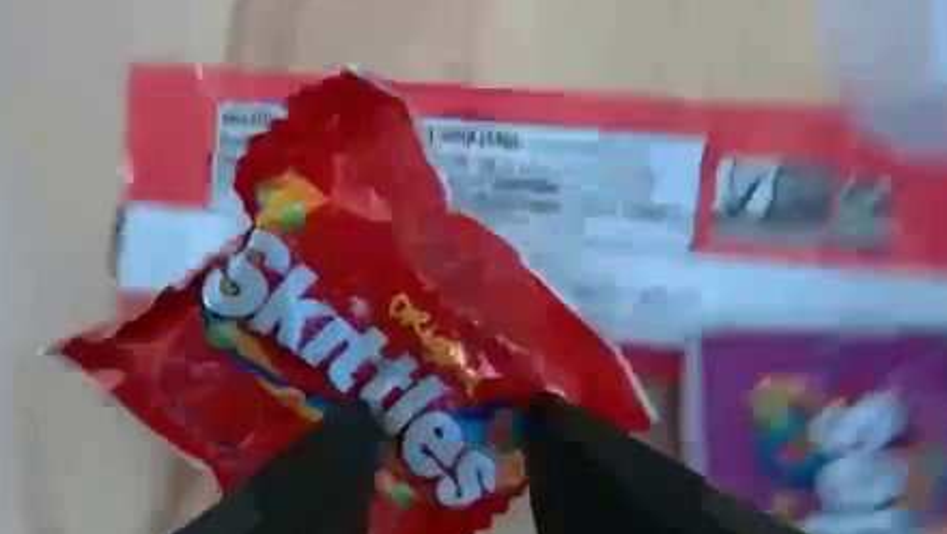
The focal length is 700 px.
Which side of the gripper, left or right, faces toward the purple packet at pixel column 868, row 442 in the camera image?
right

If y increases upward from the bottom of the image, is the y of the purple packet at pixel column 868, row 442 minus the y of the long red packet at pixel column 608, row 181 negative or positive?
negative

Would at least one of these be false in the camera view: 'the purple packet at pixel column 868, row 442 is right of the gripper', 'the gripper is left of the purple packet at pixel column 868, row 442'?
no

